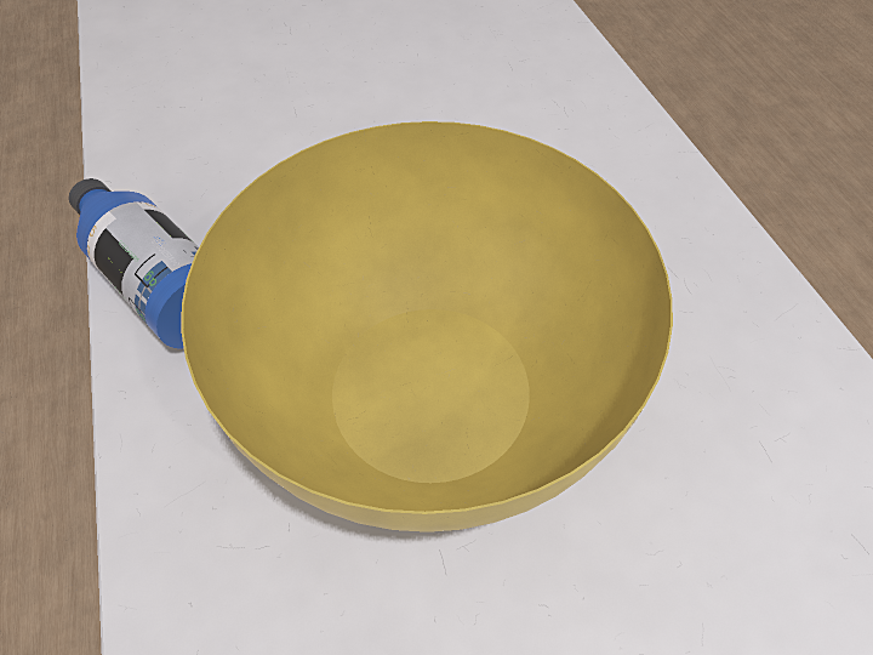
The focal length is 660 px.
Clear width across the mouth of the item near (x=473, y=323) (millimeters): 253 mm
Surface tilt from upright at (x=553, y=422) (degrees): 42 degrees
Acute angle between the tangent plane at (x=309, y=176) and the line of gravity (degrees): 8 degrees
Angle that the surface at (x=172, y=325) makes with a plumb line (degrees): 0 degrees
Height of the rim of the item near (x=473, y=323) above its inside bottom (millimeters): 121 mm
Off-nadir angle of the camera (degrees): 35 degrees
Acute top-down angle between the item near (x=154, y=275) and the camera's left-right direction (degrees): 46 degrees
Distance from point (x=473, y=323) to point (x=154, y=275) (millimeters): 220 mm
